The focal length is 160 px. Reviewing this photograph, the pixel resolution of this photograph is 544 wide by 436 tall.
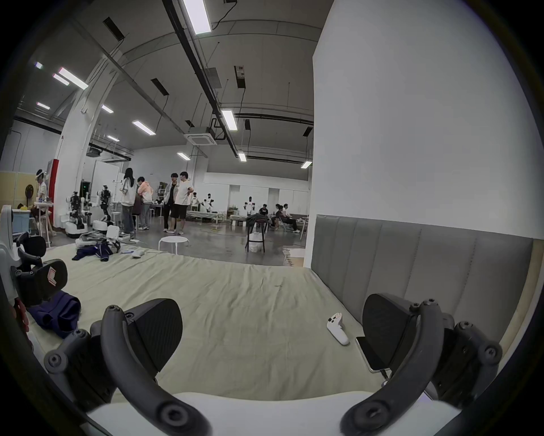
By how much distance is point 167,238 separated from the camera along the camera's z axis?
61.64 inches

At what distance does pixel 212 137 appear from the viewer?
5.156 m

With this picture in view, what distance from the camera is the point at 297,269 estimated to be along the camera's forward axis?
1.030 metres

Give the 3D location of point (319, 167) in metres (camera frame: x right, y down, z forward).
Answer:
(0.420, -0.454, 1.353)

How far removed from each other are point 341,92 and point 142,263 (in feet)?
5.673

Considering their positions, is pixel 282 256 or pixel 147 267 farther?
pixel 282 256

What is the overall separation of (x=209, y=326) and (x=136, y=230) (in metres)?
4.607

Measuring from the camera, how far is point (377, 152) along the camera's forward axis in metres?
0.552

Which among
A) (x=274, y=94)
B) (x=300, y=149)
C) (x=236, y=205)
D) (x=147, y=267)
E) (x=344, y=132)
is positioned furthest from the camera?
(x=300, y=149)

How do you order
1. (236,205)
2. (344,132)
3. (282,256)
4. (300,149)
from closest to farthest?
1. (344,132)
2. (282,256)
3. (236,205)
4. (300,149)

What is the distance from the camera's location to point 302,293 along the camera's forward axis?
70.0cm

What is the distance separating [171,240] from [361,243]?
1.718m

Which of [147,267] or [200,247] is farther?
[200,247]

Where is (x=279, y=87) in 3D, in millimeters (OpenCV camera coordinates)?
(272, -4623, 4461)

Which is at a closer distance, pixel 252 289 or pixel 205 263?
pixel 252 289

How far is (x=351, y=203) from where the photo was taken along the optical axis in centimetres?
77.9

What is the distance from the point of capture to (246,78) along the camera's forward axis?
4077 mm

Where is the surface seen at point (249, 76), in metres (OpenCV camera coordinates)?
(-0.749, -4.766, 4.004)

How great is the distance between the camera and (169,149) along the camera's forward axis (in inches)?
282.04

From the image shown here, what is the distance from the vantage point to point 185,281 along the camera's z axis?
26.39 inches

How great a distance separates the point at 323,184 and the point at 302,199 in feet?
20.698

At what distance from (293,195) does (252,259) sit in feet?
16.850

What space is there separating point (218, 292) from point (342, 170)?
94.3 centimetres
